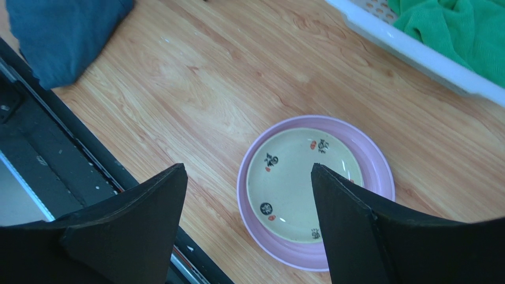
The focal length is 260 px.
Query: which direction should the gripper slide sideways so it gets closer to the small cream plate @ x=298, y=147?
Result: Right
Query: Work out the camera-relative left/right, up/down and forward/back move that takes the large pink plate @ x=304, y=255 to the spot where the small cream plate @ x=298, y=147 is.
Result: Left 0.4 cm; up 14.3 cm; forward 2.0 cm
